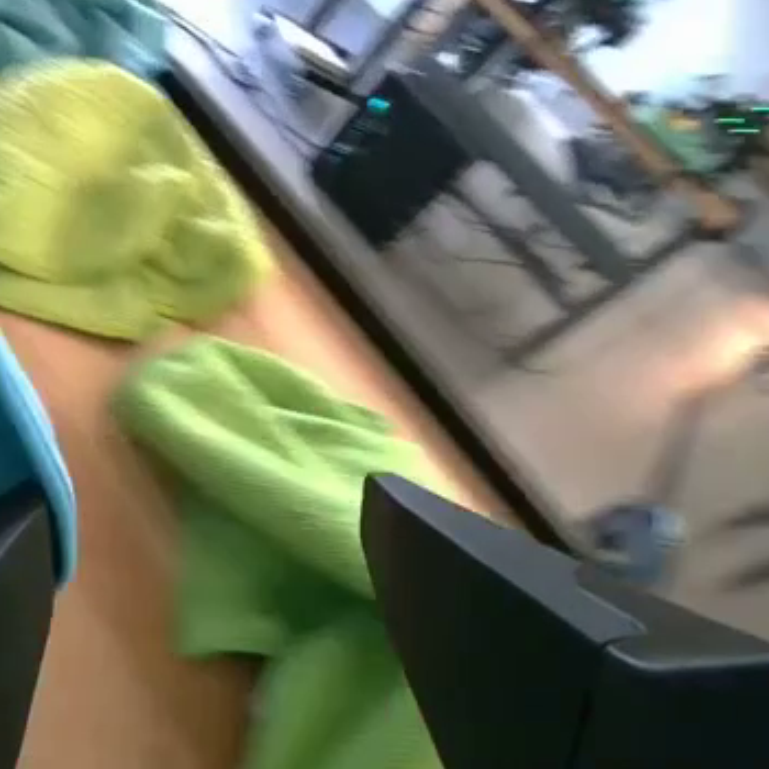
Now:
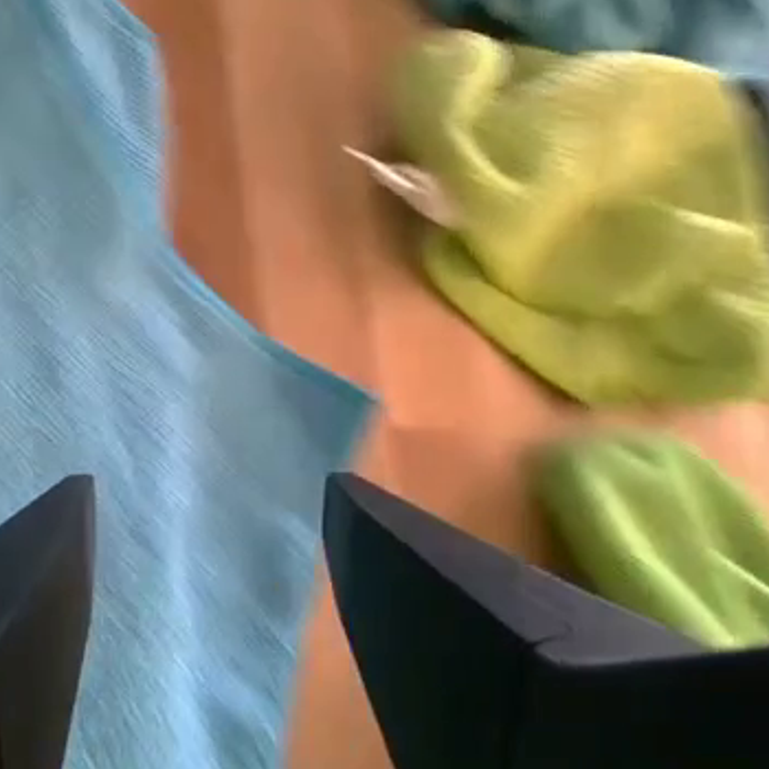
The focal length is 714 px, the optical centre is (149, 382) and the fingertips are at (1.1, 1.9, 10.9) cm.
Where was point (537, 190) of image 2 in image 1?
[16, 190]
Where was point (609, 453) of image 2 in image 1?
[157, 367]
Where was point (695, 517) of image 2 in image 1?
[230, 385]
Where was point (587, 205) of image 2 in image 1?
[70, 188]
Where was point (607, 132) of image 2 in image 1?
[55, 129]
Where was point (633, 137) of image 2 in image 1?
[81, 127]
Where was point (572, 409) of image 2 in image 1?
[124, 348]
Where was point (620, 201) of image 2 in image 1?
[97, 178]
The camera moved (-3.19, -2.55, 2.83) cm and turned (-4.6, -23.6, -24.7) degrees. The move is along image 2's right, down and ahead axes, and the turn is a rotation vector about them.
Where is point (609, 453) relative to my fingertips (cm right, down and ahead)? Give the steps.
Same point in image 1: (157, 367)
Lens distortion: small
Without the rotation = (157, 367) rotated by (4.6, 23.6, 24.7) degrees = (481, 379)
Disparity in x = 481 - 609 = -128 px
Pixels from centre = 481 - 149 = 332 px
Depth = (focal length * move right - pixels from centre * move ahead) / disparity = (714 * (-3.19) - 332 * 2.83) / (-128) = (-2277.66 - 939.56) / (-128) = -3217.22 / (-128) = 25.1 cm
Right of the camera ≈ 16.3 cm
Down from the camera ≈ 2.5 cm
From the fingertips = (right, down, depth) - fingertips = (16.3, 2.5, 25.1) - (1.1, 1.9, 10.9) = (15.2, 0.6, 14.2) cm
Would closing now pinch that exact spot? no
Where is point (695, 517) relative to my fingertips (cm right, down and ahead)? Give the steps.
Same point in image 1: (230, 385)
Lens distortion: small
Without the rotation = (230, 385) rotated by (4.6, 23.6, 24.7) degrees = (555, 433)
Disparity in x = 555 - 695 = -140 px
Pixels from centre = 555 - 149 = 406 px
Depth = (focal length * move right - pixels from centre * move ahead) / disparity = (714 * (-3.19) - 406 * 2.83) / (-140) = (-2277.66 - 1148.98) / (-140) = -3426.64 / (-140) = 24.5 cm
Right of the camera ≈ 19.0 cm
Down from the camera ≈ 4.7 cm
From the fingertips = (right, down, depth) - fingertips = (19.0, 4.7, 24.5) - (1.1, 1.9, 10.9) = (17.9, 2.8, 13.6) cm
Would closing now pinch that exact spot? no
